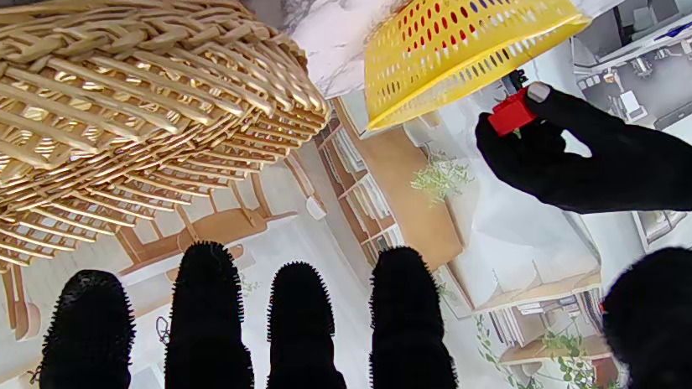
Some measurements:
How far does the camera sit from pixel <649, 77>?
About 260.3 centimeters
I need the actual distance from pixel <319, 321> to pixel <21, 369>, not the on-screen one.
About 58.8 centimeters
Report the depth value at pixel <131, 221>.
About 35.7 centimeters
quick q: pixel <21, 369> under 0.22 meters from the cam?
No
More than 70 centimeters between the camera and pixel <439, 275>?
Yes
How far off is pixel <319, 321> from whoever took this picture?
About 12.2 centimeters
